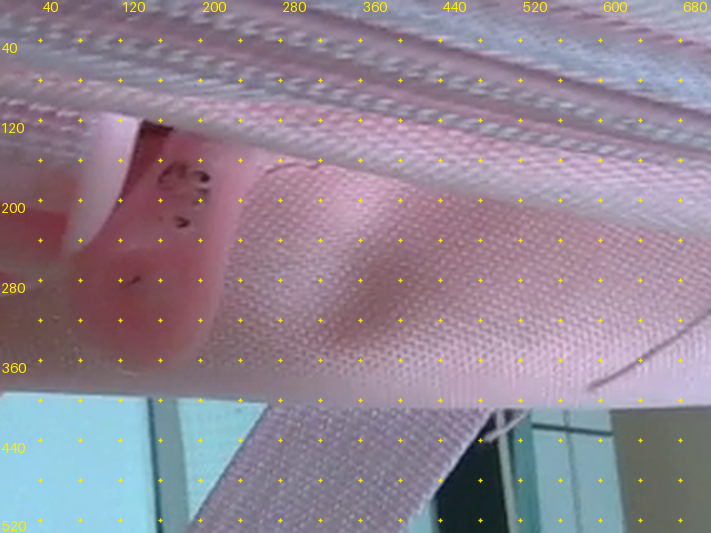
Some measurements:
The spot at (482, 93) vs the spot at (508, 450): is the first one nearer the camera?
Yes.
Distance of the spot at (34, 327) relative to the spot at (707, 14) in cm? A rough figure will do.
6
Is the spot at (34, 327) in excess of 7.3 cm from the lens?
Yes.
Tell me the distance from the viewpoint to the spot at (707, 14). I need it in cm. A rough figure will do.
7
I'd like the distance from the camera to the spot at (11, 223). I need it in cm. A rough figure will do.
8
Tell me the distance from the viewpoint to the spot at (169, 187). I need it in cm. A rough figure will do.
9
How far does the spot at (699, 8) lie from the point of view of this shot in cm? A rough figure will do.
7
